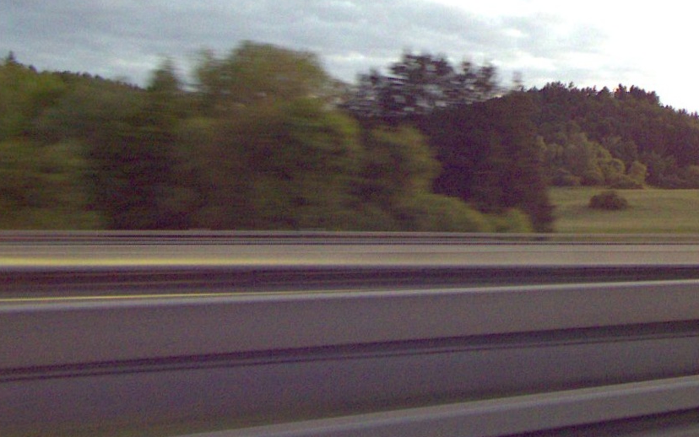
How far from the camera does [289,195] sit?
2207 inches

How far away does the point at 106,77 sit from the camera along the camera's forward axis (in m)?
74.8

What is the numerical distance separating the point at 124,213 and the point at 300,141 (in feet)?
67.5

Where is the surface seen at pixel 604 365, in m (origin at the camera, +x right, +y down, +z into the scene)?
(2.70, 1.50, 8.53)

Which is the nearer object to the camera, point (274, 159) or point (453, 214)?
point (274, 159)

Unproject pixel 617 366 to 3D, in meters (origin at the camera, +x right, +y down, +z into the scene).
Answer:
(2.82, 1.51, 8.50)

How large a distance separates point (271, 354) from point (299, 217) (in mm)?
53280

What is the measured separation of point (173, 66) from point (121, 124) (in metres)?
14.1

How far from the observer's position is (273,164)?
2193 inches

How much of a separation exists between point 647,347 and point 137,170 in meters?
64.2

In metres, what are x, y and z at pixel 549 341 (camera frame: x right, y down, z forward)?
(0.90, 0.53, 3.66)

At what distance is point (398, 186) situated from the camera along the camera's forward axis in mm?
59841

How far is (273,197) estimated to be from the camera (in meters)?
55.7

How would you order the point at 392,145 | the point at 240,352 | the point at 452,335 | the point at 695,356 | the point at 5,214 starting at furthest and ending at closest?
the point at 392,145
the point at 5,214
the point at 695,356
the point at 452,335
the point at 240,352

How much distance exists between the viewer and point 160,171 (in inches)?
2690

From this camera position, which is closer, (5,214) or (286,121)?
(5,214)

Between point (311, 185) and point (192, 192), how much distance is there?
12465 millimetres

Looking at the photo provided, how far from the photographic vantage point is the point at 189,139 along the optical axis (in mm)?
65937

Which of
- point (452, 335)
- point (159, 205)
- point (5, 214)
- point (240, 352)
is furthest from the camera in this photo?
point (159, 205)

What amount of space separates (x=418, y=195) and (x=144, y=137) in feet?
75.3

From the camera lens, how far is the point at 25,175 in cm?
5096

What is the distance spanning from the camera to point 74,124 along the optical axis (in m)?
73.7

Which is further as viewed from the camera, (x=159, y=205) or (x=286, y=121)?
(x=159, y=205)
